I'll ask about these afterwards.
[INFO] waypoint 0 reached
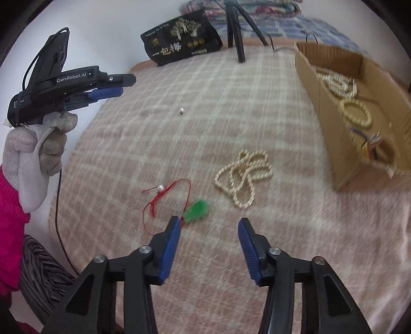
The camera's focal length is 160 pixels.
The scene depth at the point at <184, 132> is 22.1 centimeters.
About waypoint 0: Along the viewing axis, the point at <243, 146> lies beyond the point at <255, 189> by 2.6 centimeters.
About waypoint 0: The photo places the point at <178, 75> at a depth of 33.2 centimeters.
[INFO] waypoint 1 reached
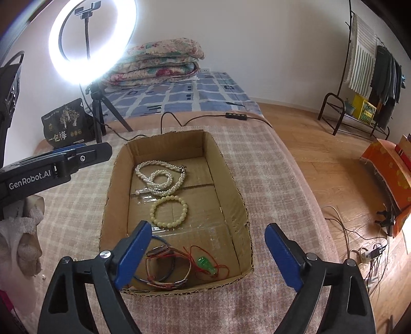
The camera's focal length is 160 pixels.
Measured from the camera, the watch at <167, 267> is 18.0 centimeters away.
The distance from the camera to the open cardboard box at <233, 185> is 20.8 centimeters.
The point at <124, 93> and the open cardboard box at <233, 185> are 96.7 centimeters apart.
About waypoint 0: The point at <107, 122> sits 35.0 centimeters from the camera.
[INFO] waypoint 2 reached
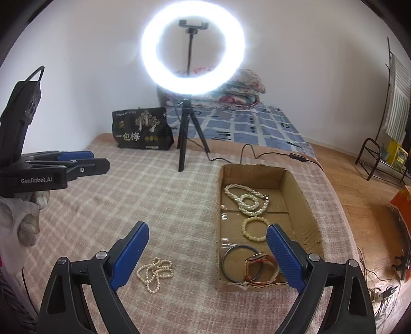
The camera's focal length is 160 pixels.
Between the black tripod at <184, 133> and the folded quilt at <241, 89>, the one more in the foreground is the black tripod.
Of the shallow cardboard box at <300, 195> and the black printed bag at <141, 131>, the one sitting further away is the black printed bag.
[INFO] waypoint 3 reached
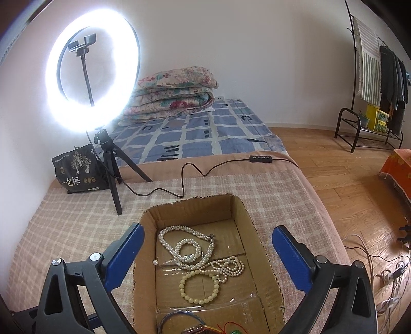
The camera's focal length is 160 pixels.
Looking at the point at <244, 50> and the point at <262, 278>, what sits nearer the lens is the point at <262, 278>.
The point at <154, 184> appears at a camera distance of 41.2 centimeters.
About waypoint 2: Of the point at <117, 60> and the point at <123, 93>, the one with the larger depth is the point at <123, 93>.
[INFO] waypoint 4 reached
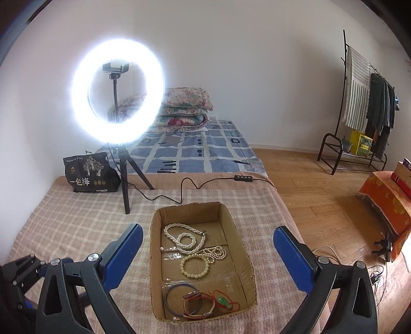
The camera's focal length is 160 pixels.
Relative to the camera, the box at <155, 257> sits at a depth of 27.8 centimeters.
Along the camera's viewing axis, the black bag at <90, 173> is 45.9 centimeters out.
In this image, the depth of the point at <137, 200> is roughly 47.0 centimeters.
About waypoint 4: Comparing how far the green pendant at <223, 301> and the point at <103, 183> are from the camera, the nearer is the green pendant at <223, 301>.
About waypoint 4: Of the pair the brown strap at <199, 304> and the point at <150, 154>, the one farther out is the point at <150, 154>.
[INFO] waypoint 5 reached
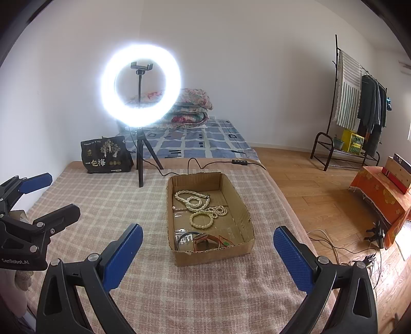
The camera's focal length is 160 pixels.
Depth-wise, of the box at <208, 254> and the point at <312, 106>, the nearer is the box at <208, 254>.
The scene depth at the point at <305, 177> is 128.7 centimeters.
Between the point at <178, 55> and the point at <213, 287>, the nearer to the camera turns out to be the point at <213, 287>.
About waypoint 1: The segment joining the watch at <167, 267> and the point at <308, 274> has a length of 17.5 centimeters.
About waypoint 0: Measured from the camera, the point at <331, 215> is 11.4 centimeters away.
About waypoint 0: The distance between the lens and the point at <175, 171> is 19.7 centimeters.
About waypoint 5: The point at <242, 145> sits 95.5 centimeters from the camera.
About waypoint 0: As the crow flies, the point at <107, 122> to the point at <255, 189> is 41.1 centimeters.
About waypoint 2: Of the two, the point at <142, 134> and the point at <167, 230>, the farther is the point at <142, 134>.
